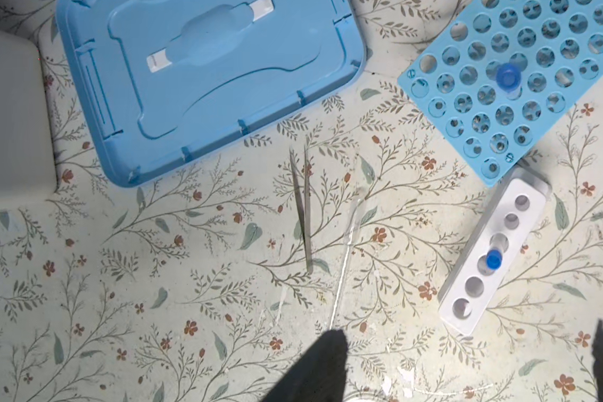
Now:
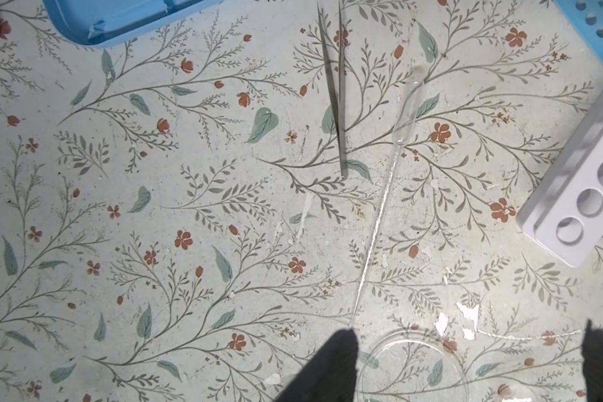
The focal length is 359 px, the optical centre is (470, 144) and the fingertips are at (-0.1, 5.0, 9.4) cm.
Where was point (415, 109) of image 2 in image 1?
[360, 218]
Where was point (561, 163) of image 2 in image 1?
[465, 253]
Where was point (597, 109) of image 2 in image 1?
[487, 213]
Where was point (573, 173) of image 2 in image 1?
[463, 265]
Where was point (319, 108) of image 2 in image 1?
[291, 221]
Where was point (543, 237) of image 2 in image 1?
[444, 314]
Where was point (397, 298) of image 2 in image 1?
[352, 366]
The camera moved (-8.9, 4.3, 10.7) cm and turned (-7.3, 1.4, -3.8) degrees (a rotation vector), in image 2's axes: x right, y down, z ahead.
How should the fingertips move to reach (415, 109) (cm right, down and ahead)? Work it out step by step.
Same point in image 1: (360, 218)
Lens distortion: small
Without the rotation = (360, 218) rotated by (7.3, -1.4, 3.8) degrees = (349, 164)
Disparity in x = 349 - 415 = -66 px
Pixels from centre = 349 - 470 = -121 px
Depth = (focal length × move right - pixels from centre × move ahead) / disparity = (359 × (-8.9) - (-121) × 10.7) / (-66) = (-3195.1 - (-1294.7)) / (-66) = -1900.4 / (-66) = 28.8 cm
Right of the camera ≈ -4.4 cm
Down from the camera ≈ -2.6 cm
From the fingertips = (right, down, depth) - fingertips = (-4.4, -2.6, 28.8) - (-0.1, 5.0, 9.4) = (-4.3, -7.6, 19.4) cm
Between the fingers? no
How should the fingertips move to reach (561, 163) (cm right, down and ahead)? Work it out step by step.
Same point in image 1: (465, 253)
Lens distortion: small
Without the rotation = (465, 253) rotated by (7.3, -1.4, 3.8) degrees = (451, 204)
Disparity in x = 451 - 561 = -110 px
Pixels from centre = 451 - 470 = -19 px
Depth = (focal length × move right - pixels from centre × move ahead) / disparity = (359 × (-8.9) - (-19) × 10.7) / (-110) = (-3195.1 - (-203.3)) / (-110) = -2991.8 / (-110) = 27.2 cm
Right of the camera ≈ 7.0 cm
Down from the camera ≈ 1.3 cm
From the fingertips = (right, down, depth) - fingertips = (7.0, 1.3, 27.2) - (-0.1, 5.0, 9.4) = (7.1, -3.7, 17.8) cm
Between the fingers? no
